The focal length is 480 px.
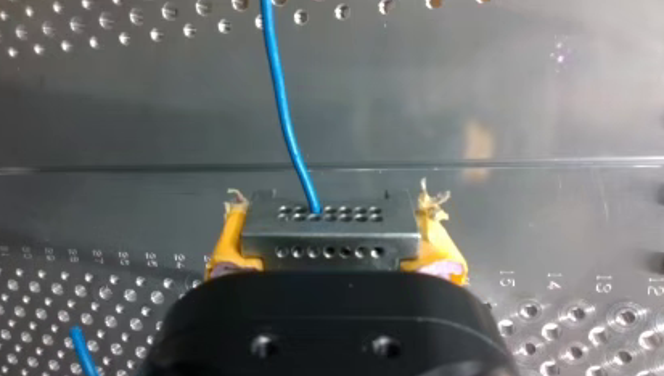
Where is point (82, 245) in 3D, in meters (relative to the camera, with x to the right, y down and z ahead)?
(-0.157, 0.036, 0.304)

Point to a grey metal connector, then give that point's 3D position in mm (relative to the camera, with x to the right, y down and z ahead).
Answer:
(327,225), at (-1, 9, 114)

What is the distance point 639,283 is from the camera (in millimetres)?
210

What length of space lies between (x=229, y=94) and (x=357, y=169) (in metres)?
0.077

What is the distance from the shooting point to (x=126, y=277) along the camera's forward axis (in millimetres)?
299

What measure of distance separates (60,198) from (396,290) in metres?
0.282

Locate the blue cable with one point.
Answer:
[280, 92]

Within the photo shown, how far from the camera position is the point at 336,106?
23.2cm

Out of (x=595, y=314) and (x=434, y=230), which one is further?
(x=595, y=314)

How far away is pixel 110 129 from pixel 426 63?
0.591 ft

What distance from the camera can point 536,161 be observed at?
0.211m

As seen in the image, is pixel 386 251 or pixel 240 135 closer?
pixel 386 251

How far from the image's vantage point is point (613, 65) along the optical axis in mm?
193

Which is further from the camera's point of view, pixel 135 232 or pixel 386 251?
pixel 135 232

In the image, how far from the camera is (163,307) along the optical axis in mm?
295

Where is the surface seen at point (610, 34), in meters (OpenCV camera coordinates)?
(0.109, -0.060, 0.191)

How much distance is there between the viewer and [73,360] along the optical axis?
0.333m

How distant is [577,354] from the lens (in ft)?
0.742

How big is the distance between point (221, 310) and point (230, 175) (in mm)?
186
